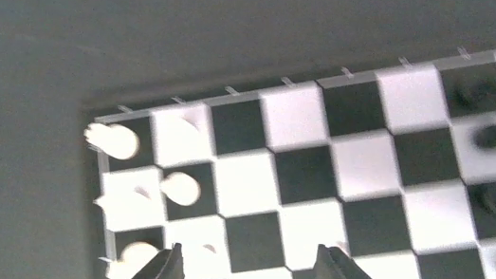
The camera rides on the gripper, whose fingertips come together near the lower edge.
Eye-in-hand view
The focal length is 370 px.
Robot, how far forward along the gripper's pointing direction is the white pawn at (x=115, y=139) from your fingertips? Roughly 113 mm ahead of the tips.
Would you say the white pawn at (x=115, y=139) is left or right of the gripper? The answer is left.
